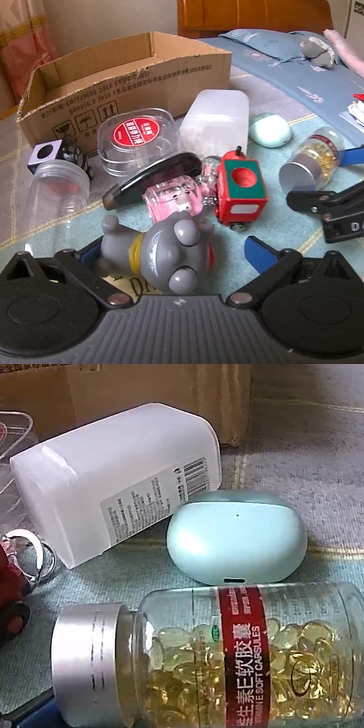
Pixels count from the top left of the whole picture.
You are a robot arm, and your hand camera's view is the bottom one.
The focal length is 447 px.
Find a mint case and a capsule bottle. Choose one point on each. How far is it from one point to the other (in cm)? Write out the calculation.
Mint case: at (238, 534), depth ≈ 17.9 cm
Capsule bottle: at (220, 660), depth ≈ 12.1 cm
Offset in the image plane ≈ 4.1 cm
Depth offset = 17.9 - 12.1 = 5.8 cm
Distance = √(offset in the image plane² + depth offset²) = √(4.1² + 5.8²) = 7.1 cm
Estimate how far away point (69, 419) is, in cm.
23.2
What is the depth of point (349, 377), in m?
0.344
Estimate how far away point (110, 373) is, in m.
0.211
